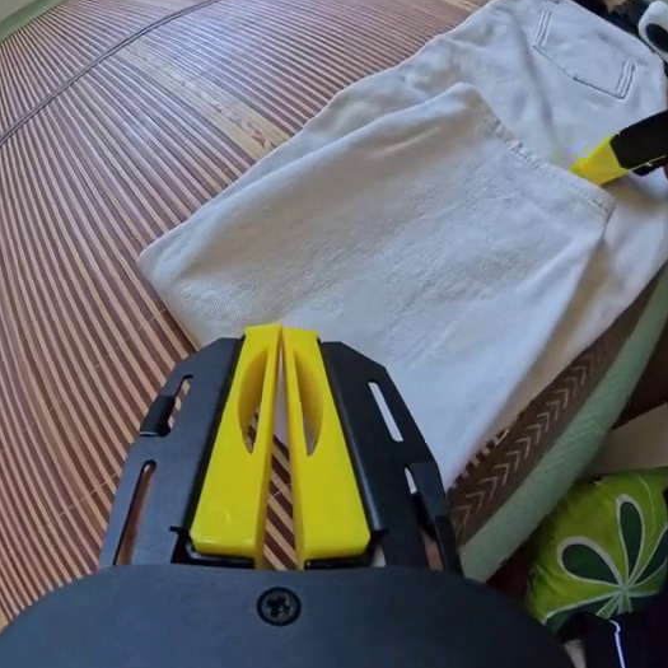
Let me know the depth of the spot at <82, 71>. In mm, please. 467 mm
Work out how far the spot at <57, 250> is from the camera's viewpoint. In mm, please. 331 mm
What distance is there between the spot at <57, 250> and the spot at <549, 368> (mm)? 538 mm
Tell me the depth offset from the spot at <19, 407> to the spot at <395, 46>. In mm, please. 174 mm
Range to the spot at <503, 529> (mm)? 296 mm
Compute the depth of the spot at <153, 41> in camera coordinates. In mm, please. 479 mm
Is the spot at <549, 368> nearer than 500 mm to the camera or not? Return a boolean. True
